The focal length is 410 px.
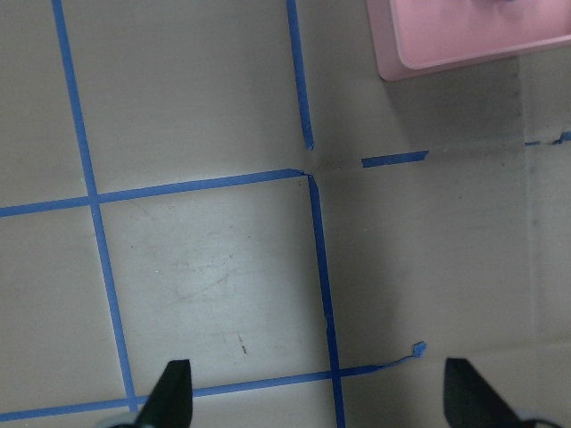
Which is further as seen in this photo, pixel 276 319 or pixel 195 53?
pixel 276 319

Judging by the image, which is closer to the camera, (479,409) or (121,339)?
(479,409)

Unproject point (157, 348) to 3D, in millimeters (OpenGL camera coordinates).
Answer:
(-150, -153, -476)

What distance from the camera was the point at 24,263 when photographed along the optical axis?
1.506 feet

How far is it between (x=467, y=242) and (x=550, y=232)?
0.096m

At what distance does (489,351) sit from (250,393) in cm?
28.6

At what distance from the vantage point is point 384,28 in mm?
390

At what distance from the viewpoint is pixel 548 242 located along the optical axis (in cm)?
47.3

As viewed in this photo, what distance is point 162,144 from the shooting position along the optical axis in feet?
1.467

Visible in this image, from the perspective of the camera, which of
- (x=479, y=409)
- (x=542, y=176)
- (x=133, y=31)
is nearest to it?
(x=479, y=409)

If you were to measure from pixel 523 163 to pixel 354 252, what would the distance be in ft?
0.695

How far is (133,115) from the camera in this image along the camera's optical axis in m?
0.442

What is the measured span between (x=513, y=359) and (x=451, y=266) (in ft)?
0.460

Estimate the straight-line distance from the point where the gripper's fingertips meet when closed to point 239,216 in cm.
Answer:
31.2

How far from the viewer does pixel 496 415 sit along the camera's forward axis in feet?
0.361

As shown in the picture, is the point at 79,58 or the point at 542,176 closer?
the point at 79,58

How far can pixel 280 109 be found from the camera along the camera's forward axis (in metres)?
0.446

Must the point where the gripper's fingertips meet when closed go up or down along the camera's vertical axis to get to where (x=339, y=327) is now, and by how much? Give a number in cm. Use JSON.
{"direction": "down", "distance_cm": 7.2}

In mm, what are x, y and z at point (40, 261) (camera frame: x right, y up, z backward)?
(-275, -51, -459)

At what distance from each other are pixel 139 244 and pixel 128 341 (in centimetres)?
11.5

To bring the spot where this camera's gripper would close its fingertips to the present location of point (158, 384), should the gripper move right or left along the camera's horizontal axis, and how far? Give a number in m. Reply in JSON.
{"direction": "left", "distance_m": 0.052}

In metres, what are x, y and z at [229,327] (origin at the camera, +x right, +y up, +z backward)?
(-0.067, -0.129, -0.476)

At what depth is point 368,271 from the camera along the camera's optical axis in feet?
1.548

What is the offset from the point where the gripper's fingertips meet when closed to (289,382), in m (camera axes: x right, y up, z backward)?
(-0.010, -0.139, -0.325)

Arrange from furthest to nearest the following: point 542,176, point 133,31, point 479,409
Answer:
point 542,176 → point 133,31 → point 479,409

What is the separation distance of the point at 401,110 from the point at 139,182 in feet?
0.968

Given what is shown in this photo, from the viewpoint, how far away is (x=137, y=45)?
433 millimetres
